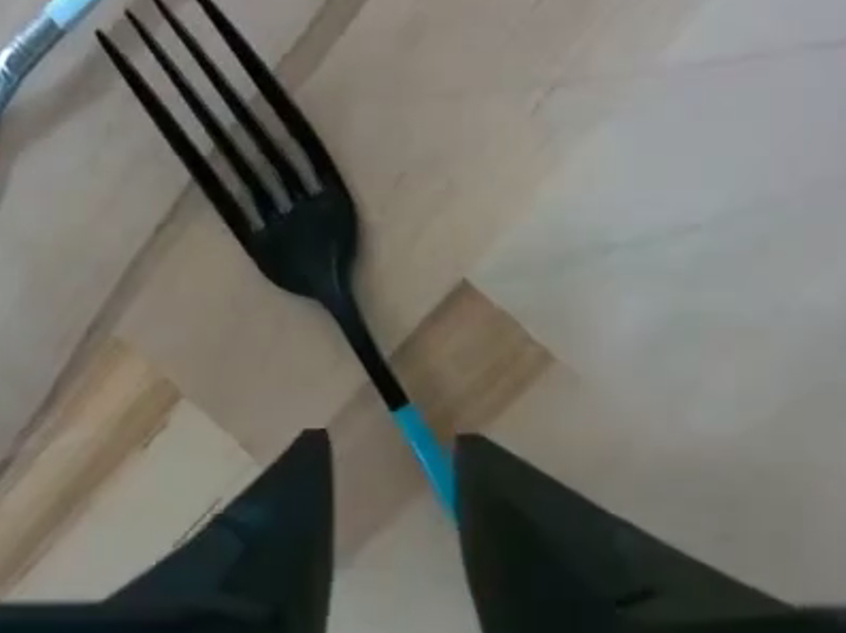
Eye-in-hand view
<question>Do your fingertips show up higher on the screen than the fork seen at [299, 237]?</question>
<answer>No.</answer>
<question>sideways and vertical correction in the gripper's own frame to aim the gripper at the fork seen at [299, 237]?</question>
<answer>Shift 0.016 m left and 0.030 m up.</answer>
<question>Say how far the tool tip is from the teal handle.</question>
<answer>It measures 0.021 m.</answer>
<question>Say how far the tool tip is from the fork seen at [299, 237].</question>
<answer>It measures 0.044 m.</answer>
